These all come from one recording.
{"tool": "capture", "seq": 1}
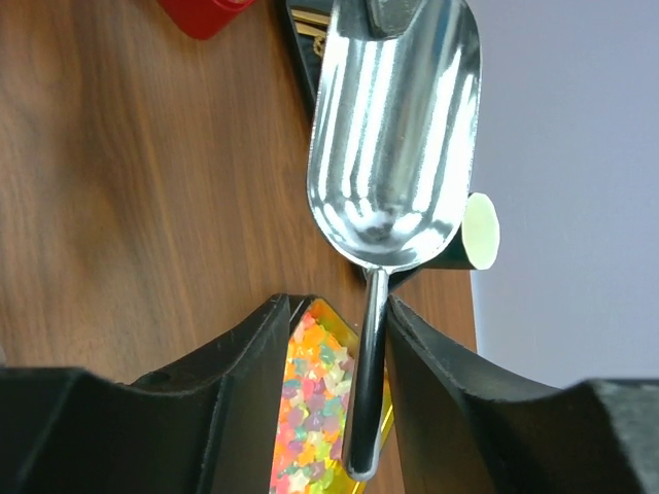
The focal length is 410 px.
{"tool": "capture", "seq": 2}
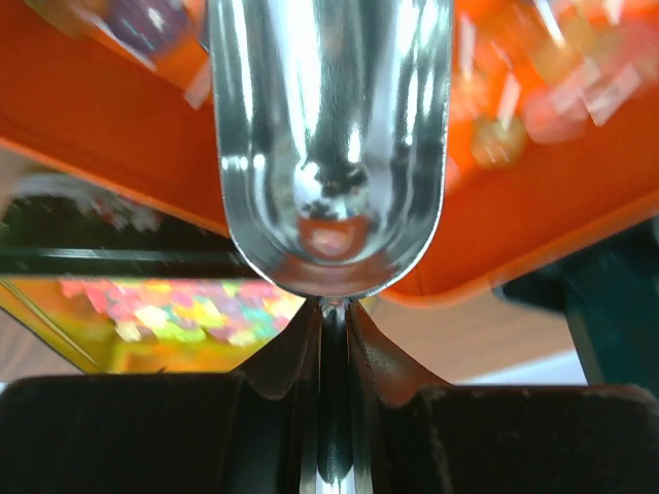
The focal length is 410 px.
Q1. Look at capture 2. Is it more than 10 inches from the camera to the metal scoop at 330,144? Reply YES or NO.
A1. NO

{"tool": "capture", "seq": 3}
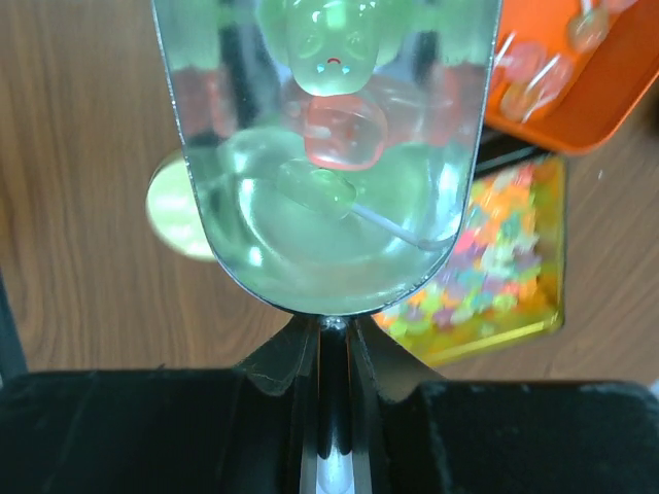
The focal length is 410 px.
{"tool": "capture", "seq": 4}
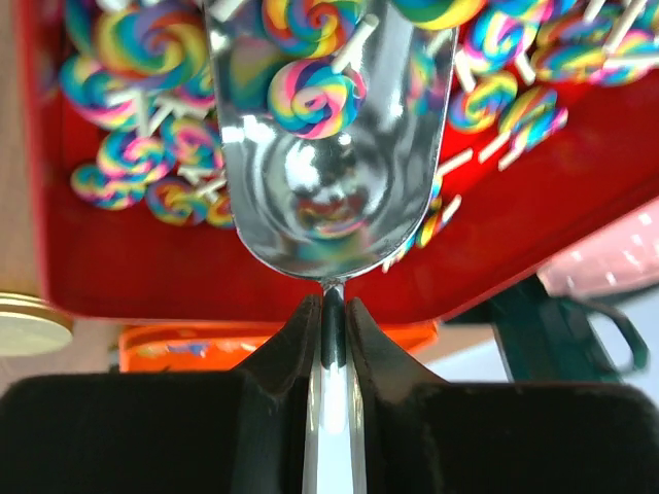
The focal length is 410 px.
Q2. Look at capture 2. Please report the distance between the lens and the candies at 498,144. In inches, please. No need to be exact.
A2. 7 inches

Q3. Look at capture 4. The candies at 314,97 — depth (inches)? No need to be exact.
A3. 4 inches

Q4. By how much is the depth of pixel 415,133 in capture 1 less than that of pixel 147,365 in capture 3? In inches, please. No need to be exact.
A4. 10 inches

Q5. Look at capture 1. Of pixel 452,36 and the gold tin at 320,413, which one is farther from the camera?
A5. the gold tin at 320,413

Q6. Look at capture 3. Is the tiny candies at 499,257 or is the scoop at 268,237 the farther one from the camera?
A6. the tiny candies

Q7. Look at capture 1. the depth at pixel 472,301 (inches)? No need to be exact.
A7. 25 inches

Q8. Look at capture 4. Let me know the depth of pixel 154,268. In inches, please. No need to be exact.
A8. 6 inches

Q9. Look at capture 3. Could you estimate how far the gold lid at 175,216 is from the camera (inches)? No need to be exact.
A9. 11 inches

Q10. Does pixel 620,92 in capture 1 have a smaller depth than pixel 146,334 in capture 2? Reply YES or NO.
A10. NO

